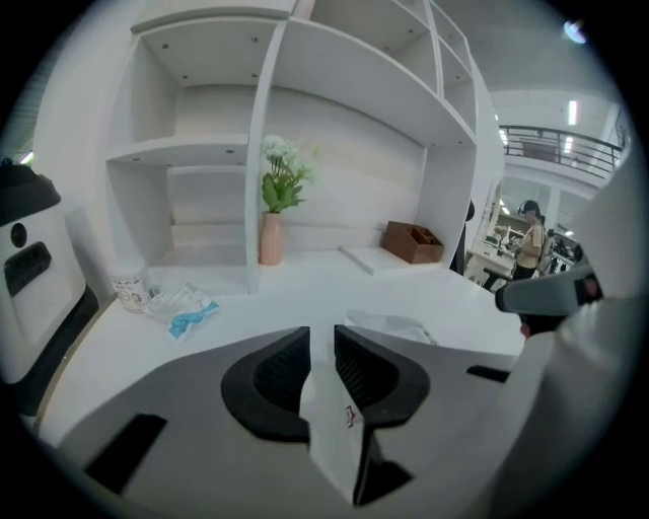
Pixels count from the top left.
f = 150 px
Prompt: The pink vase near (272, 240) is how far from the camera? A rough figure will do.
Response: I'd say 35 cm.

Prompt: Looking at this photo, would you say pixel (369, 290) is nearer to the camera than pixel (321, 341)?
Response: No.

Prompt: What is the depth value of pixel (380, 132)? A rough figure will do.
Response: Around 45 cm.

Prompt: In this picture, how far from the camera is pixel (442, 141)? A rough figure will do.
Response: 43 cm or so.

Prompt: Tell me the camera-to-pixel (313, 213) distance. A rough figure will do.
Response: Estimated at 49 cm.

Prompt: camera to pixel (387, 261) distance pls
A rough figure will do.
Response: I'd say 48 cm.

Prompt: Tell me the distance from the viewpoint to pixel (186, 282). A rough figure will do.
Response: About 20 cm from the camera.

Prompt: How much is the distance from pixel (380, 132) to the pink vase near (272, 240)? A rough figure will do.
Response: 54 cm

